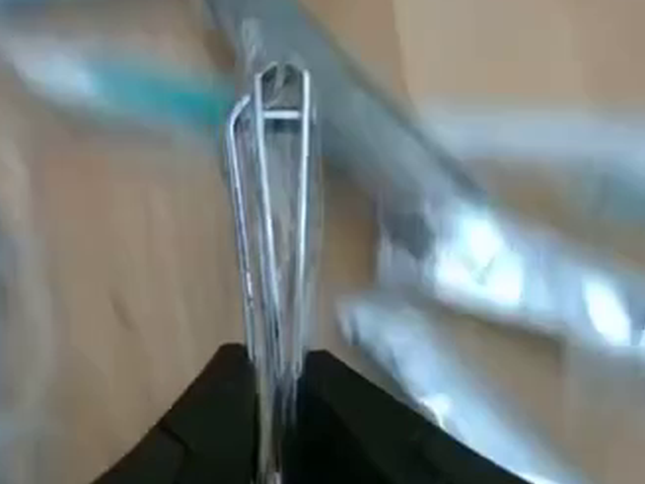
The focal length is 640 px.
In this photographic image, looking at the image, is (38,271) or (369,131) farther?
(369,131)

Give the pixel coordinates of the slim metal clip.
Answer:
(273, 222)

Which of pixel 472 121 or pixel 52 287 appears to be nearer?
pixel 52 287

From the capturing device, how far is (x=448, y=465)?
6.7 cm

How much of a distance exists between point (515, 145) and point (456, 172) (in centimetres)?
1.9

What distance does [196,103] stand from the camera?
0.144 meters

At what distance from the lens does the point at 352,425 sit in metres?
0.075

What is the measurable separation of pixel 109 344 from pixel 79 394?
0.038 ft

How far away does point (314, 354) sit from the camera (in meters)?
0.102

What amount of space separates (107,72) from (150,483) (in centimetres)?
11.0

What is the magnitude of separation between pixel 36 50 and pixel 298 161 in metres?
0.067

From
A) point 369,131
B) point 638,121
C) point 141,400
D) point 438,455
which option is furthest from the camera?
point 638,121

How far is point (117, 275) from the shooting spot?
129 mm

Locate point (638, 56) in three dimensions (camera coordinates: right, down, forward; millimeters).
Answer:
(79, -47, 179)

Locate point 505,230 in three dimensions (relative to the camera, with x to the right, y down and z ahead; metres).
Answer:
(0.039, -0.002, 0.147)

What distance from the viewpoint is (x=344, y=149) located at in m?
0.143

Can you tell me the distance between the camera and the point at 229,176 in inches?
5.52

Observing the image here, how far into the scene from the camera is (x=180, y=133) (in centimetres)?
14.2
